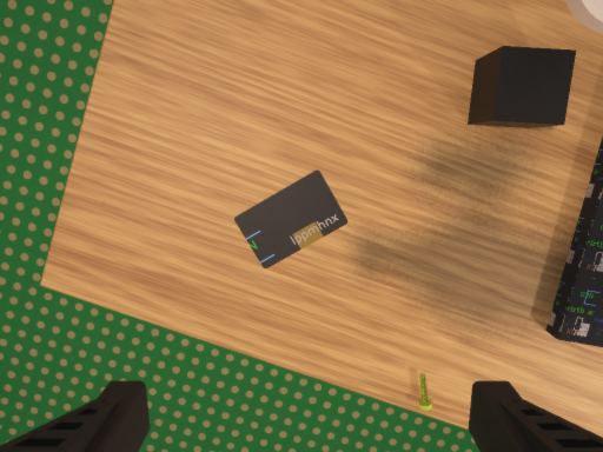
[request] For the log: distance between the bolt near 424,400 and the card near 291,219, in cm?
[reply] About 20.8cm, straight-line.
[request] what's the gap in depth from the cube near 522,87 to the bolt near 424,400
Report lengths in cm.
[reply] Around 9.1cm, I think.
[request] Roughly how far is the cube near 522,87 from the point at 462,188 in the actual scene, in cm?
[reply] Around 9.5cm.
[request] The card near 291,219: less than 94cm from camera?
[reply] yes
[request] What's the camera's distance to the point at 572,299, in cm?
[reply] 37.2cm from the camera.
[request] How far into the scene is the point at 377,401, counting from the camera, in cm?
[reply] The camera is 138.5cm from the point at 377,401.
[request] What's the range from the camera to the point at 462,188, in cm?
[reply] Its depth is about 37.5cm.
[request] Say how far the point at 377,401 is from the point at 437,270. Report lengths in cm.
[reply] Close to 113.2cm.
